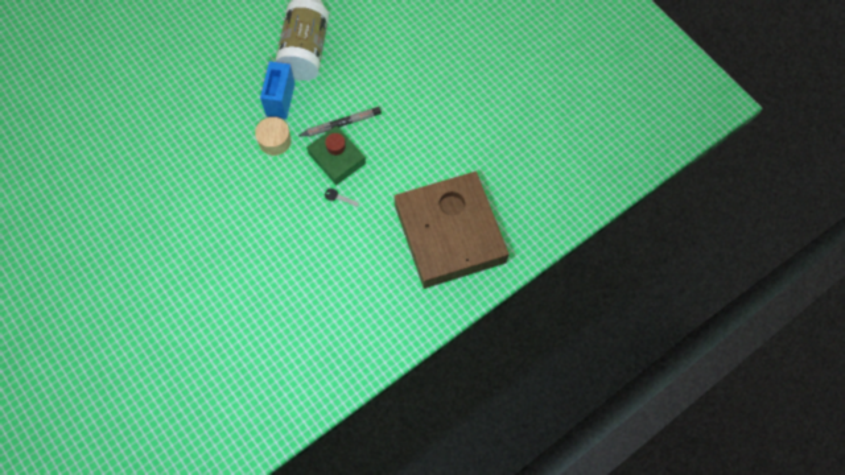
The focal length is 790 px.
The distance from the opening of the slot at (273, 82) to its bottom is 19 mm.
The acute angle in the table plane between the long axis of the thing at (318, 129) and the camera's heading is 67°.
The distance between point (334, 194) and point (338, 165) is 42 mm.
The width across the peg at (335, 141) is 28 mm.
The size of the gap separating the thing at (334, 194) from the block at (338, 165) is 6 mm.
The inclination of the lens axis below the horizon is 69°.
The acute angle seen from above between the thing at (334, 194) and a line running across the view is 23°.
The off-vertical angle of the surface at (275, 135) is 90°.
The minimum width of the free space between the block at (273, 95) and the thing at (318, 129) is 35 mm.
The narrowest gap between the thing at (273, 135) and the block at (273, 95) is 14 mm.
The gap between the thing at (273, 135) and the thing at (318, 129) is 11 mm.
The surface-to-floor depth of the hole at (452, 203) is 17 mm.
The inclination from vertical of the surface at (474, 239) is 90°.
